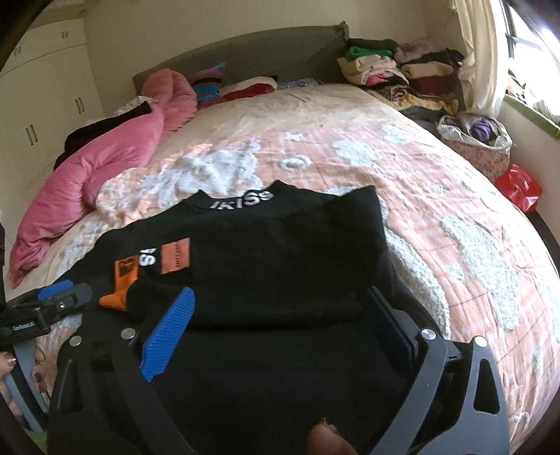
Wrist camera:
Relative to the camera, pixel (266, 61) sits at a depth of 1.403 meters.
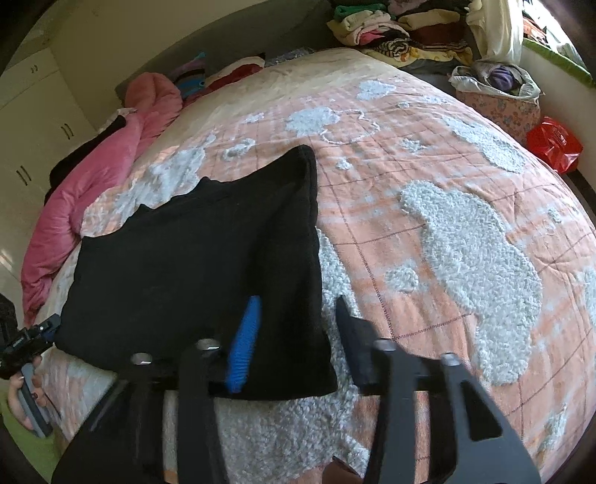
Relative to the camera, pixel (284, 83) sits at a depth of 0.656 meters.
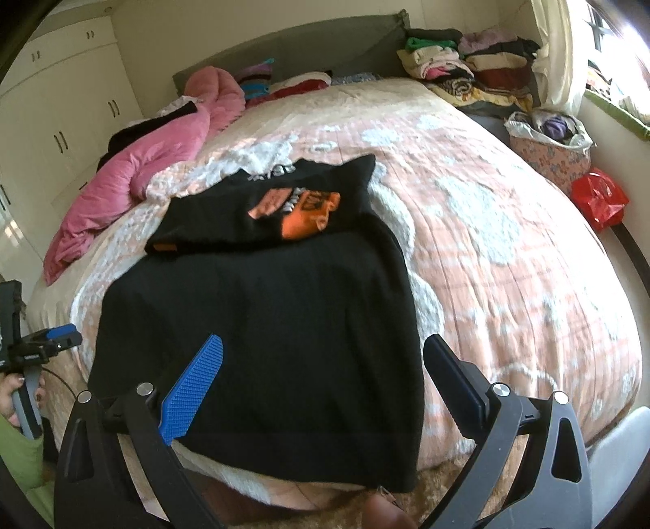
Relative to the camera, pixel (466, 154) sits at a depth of 0.382 meters.
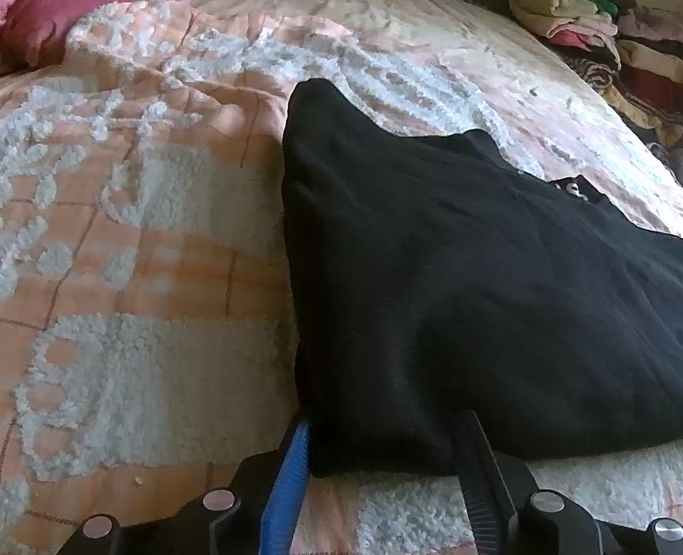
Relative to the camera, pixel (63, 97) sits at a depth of 0.253 meters.
